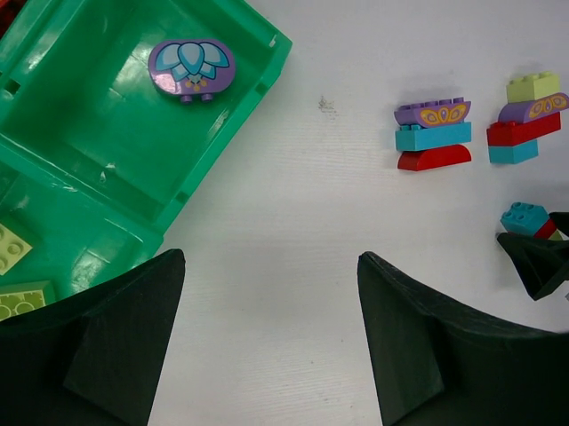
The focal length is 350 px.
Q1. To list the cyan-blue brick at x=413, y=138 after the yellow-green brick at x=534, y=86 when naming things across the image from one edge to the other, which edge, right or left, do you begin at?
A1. Right

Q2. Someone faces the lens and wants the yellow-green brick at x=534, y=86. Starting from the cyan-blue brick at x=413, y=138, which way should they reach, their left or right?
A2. Left

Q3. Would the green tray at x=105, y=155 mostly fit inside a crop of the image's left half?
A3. Yes

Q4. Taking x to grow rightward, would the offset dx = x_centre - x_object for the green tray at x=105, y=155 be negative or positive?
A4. Positive

